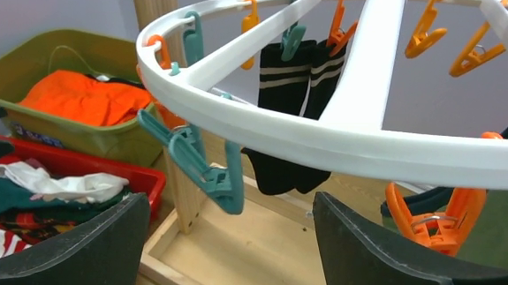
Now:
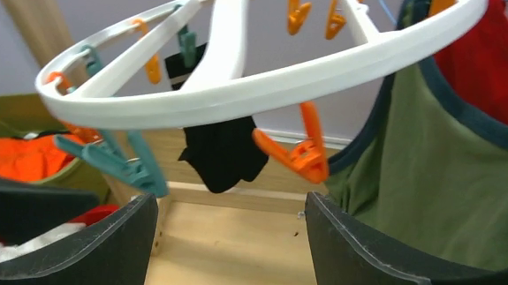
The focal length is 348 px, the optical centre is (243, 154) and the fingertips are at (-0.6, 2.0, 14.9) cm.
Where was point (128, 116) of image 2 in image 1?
[238, 126]
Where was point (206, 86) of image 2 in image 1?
[354, 128]
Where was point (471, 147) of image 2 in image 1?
out of view
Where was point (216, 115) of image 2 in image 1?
[364, 169]
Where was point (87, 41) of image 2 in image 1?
[194, 8]
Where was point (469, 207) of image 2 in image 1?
out of view
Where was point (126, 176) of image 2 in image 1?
[205, 182]
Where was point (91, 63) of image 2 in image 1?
[191, 32]
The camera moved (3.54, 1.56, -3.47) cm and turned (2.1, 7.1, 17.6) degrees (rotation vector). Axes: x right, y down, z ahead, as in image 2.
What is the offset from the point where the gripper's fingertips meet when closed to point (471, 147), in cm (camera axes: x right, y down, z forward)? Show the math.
Match in image 1: out of view, so can't triangulate
Depth by eye ≈ 29.1 cm
Right of the camera ≈ 19.3 cm
Down from the camera ≈ -0.6 cm
Offset = (right, down, depth) - fingertips = (19.3, -0.6, 29.1) - (-0.6, 2.0, 14.9) = (19.9, -2.6, 14.2) cm
Between the fingers? no
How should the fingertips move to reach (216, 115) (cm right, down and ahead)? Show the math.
Match in image 1: (364, 169)
Lens distortion: small
Without the rotation = (364, 169) rotated by (-2.1, -7.1, -17.6) degrees = (319, 151)
Shift in x = 319 - 216 = 103 px
Pixels from centre = 319 - 243 = 76 px
Depth = (focal length · move right - pixels from centre · move ahead) / shift = (348 · 3.54 - 76 · (-3.47)) / 103 = (1231.92 - (-263.72)) / 103 = 1495.64 / 103 = 14.5 cm
Right of the camera = (x - centre x) · depth / focal length = (216 - 243) · 14.5 / 348 = -1.1 cm
Down from the camera = (y - centre y) · depth / focal length = (115 - 154) · 14.5 / 348 = -1.6 cm
Offset = (right, down, depth) - fingertips = (-1.1, -1.6, 14.5) - (-0.6, 2.0, 14.9) = (-0.5, -3.6, -0.4) cm
Between the fingers? no
